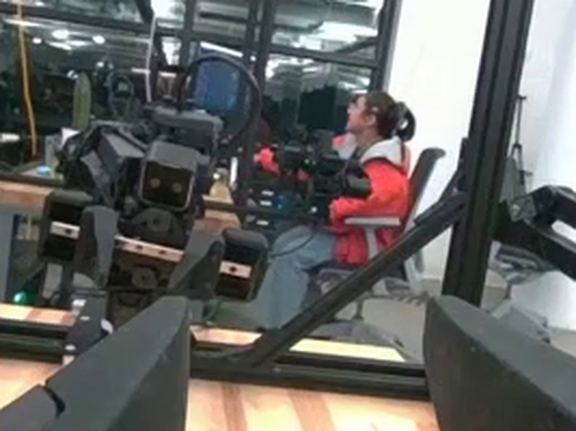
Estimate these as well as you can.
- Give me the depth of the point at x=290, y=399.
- It's 0.726 meters away.
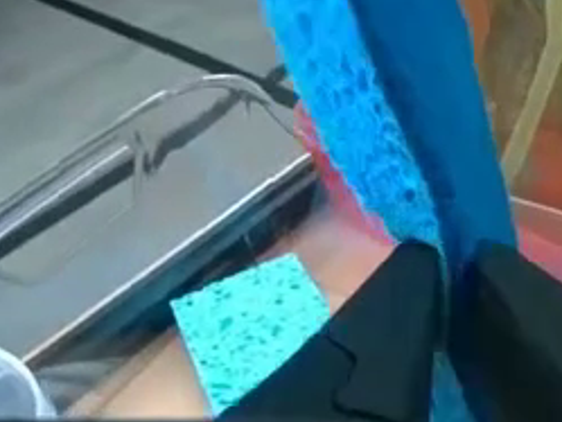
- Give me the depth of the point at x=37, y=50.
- It's 2.804 meters away.
